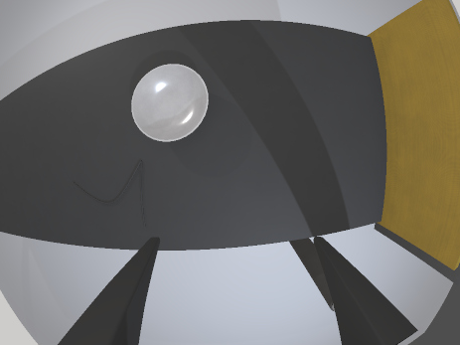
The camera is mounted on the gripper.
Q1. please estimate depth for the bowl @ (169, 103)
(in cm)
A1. approximately 37.8 centimeters

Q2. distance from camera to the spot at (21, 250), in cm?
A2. approximately 131.4 centimeters

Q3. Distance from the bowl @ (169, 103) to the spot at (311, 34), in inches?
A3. approximately 14.3 inches

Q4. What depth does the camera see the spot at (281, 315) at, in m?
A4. approximately 1.459 meters

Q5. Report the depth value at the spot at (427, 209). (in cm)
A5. approximately 27.5 centimeters

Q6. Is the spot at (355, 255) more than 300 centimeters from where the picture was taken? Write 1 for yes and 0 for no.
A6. 0

